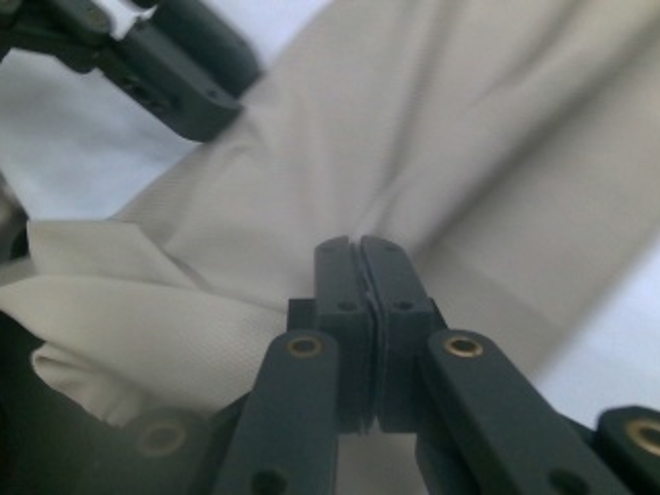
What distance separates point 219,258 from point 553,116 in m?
0.098

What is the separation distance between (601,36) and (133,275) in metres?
0.150

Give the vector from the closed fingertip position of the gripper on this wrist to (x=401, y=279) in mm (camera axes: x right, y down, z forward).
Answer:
(8, 0, -28)

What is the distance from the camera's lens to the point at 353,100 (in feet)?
0.469

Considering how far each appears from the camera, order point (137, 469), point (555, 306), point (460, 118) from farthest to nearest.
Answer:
point (460, 118)
point (555, 306)
point (137, 469)

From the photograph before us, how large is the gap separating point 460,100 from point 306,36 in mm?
67

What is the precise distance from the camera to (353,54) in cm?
15.4

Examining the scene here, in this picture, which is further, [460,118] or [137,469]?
[460,118]

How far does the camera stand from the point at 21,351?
230mm

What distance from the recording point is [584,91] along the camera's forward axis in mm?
125

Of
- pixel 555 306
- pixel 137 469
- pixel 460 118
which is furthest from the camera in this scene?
pixel 460 118

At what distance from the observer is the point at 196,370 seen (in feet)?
0.326

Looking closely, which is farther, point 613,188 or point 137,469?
point 613,188

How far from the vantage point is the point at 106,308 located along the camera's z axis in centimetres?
11.4

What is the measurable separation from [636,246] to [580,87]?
49 millimetres

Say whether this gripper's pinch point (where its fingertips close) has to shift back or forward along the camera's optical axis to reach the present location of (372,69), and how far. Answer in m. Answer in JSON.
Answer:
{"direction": "forward", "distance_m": 0.036}

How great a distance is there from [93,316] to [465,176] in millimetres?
102

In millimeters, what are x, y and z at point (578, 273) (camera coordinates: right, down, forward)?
(56, 6, 102)

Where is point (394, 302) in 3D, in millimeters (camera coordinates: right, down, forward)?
(11, 9, 77)

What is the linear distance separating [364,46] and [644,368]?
12.5 centimetres

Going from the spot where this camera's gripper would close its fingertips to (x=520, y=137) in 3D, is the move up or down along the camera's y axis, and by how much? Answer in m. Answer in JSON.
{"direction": "up", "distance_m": 0.036}

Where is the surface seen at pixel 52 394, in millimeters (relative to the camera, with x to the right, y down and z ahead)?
(-133, 71, 209)

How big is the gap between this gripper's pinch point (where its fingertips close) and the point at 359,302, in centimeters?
3.4

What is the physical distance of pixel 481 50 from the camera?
0.141m

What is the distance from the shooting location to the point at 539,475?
0.152 feet

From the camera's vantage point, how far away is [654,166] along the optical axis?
0.364 feet

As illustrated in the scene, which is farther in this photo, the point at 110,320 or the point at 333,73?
the point at 333,73
